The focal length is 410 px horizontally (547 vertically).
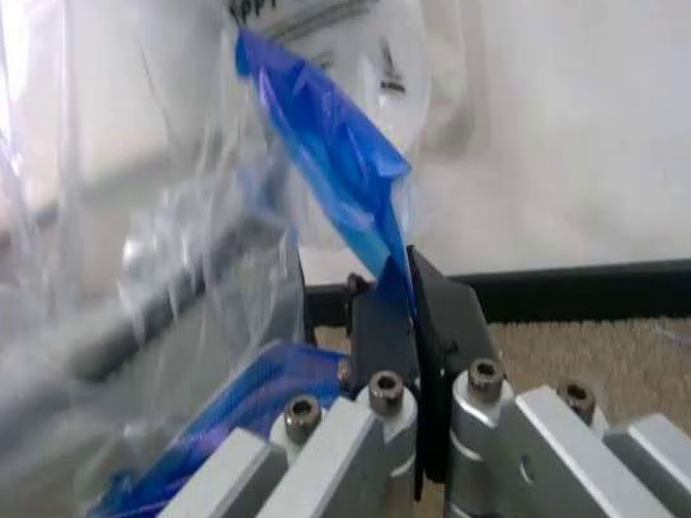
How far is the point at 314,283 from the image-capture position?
0.57 metres

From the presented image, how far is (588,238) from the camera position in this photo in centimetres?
39.7

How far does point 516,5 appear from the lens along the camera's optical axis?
343 mm

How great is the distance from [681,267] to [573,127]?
0.14 metres

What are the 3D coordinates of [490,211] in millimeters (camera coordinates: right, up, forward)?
(151, 37, 423)

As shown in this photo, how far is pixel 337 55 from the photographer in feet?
1.27

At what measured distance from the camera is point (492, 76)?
0.37m

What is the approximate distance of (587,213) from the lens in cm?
38.8

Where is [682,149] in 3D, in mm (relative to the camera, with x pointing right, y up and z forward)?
(288, 70, 339)

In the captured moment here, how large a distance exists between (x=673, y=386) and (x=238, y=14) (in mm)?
458

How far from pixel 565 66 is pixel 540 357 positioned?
21.2cm

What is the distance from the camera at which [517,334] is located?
446 mm

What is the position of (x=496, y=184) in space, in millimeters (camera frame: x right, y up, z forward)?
(151, 56, 410)

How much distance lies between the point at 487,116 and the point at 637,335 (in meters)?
0.22

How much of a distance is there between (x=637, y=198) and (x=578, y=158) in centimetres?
6.0

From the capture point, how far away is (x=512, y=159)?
39.4 centimetres

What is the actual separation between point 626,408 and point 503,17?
0.28 m

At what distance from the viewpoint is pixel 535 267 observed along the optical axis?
1.413ft
